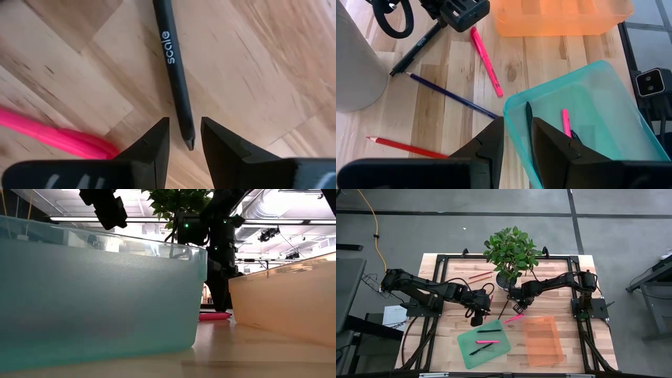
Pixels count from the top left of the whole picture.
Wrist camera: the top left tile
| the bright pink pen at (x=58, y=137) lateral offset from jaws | left by 9.0 centimeters |
